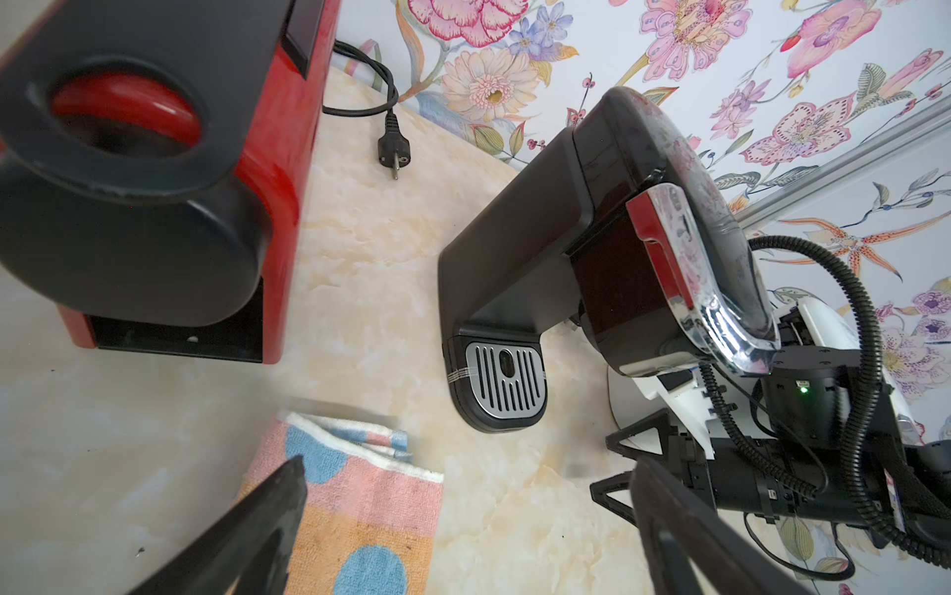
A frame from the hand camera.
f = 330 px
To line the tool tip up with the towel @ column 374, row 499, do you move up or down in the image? Down
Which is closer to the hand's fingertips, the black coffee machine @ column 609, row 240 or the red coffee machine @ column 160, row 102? The red coffee machine
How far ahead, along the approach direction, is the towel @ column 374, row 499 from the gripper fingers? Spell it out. Seven centimetres
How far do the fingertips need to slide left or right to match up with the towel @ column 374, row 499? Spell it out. Left: six centimetres
